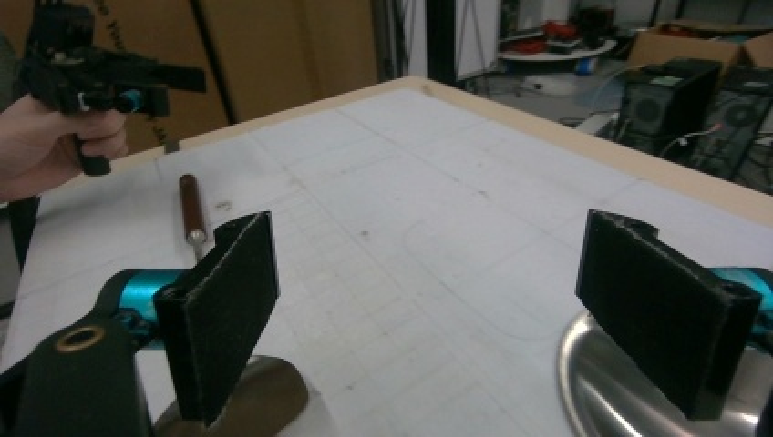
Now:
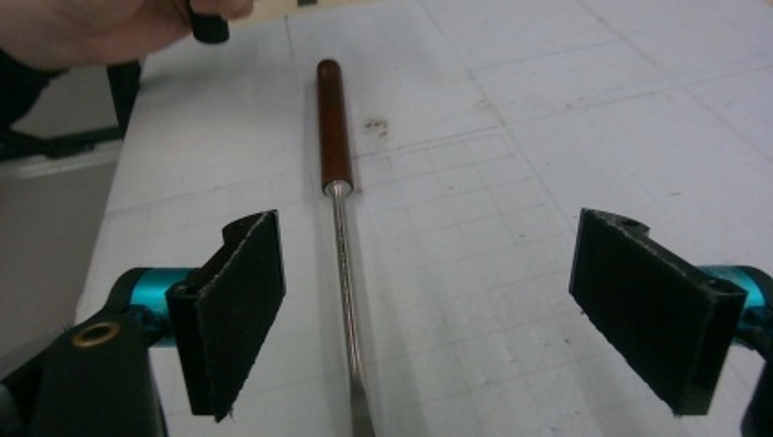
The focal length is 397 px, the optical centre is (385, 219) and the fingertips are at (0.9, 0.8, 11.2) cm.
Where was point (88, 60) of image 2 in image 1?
[1, 198]
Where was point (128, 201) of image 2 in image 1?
[38, 284]
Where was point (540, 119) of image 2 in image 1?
[326, 181]
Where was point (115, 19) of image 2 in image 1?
[26, 166]
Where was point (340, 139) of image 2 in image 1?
[196, 213]
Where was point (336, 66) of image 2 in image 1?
[192, 177]
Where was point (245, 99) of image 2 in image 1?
[126, 209]
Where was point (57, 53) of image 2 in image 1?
out of view
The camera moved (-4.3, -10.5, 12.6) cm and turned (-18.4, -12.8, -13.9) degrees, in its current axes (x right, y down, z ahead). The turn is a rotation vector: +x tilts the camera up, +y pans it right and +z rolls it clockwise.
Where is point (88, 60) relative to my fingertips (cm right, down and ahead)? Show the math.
Match in image 1: (1, 198)
Lens distortion: small
Without the rotation = (1, 198) rotated by (18.4, 12.8, 13.9) degrees = (145, 1)
Disparity in y = 1 − 60 = -59 px
Pixels from centre = 1 − 219 = -218 px
Depth = (focal length × move down − pixels from centre × move ahead) / disparity = (397 × (-10.5) − (-218) × 12.6) / (-59) = (-4168.5 − (-2746.8)) / (-59) = -1421.7 / (-59) = 24.1 cm
Right of the camera ≈ -18.2 cm
Down from the camera ≈ -9.8 cm
Offset = (right, down, depth) − fingertips = (-18.2, -9.8, 24.1) − (0.9, 0.8, 11.2) = (-19.1, -10.6, 12.9) cm
Between the fingers? no
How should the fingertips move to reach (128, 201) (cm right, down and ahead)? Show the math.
Match in image 1: (38, 284)
Lens distortion: small
Without the rotation = (38, 284) rotated by (18.4, 12.8, 13.9) degrees = (173, 90)
Disparity in y = 90 − 201 = -111 px
Pixels from centre = 90 − 219 = -129 px
Depth = (focal length × move down − pixels from centre × move ahead) / disparity = (397 × (-10.5) − (-129) × 12.6) / (-111) = (-4168.5 − (-1625.4)) / (-111) = -2543.1 / (-111) = 22.9 cm
Right of the camera = (x − centre x) × depth / focal length = (128 − 385) × 22.9 / 397 = -14.8 cm
Down from the camera = (y − centre y) × depth / focal length = (201 − 219) × 22.9 / 397 = -1.0 cm
Offset = (right, down, depth) − fingertips = (-14.8, -1.0, 22.9) − (0.9, 0.8, 11.2) = (-15.7, -1.8, 11.7) cm
Between the fingers? no
